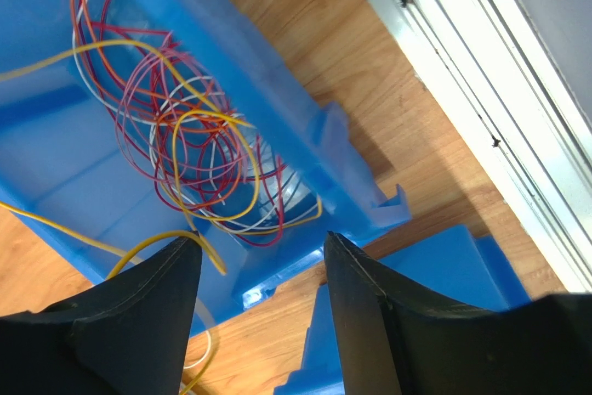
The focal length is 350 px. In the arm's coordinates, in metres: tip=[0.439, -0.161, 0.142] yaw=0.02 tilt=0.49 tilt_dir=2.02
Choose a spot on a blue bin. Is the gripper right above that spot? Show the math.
Blue bin: at (16, 140)
Spot straight below the gripper: (299, 150)
Gap right in the image ≈ -0.157 m
Gap up in the image ≈ 0.023 m
Image right, in the arm's axes = (cos(yaw), sin(yaw)) = (cos(0.02), sin(0.02)) = (1.000, 0.020)
Image up, in the arm's axes = (-sin(yaw), cos(yaw)) = (-0.020, 1.000)
Move = gap right * image right + gap up * image up = -0.157 * (1.000, 0.020) + 0.023 * (-0.020, 1.000) = (-0.157, 0.020) m
Goal = tip + move = (0.439, -0.161) + (-0.157, 0.020) = (0.282, -0.141) m
Length of the move = sqrt((-0.157)^2 + 0.020^2) = 0.158 m
Lined up (within 0.02 m)? 0.158 >= 0.02, so no
